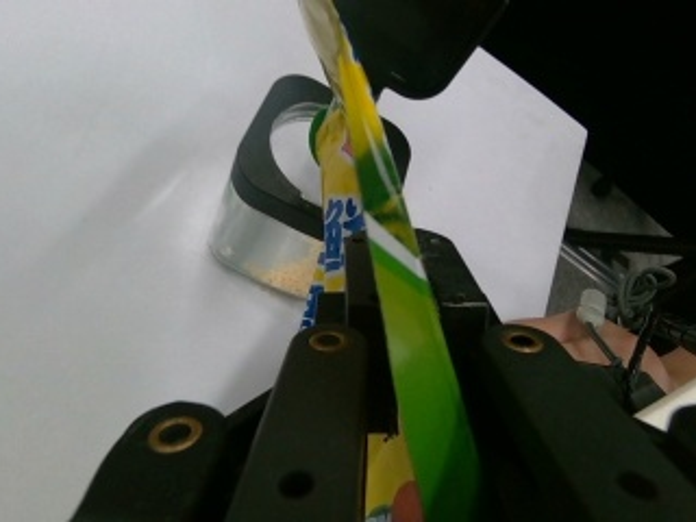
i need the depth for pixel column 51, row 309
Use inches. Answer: 8.4 in
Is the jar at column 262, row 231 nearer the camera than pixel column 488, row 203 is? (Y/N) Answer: Y
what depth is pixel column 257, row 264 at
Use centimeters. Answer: 24.4 cm
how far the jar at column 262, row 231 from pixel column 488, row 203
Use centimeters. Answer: 20.9 cm
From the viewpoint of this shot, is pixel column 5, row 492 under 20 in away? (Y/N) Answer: Y
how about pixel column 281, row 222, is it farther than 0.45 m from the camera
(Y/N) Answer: N
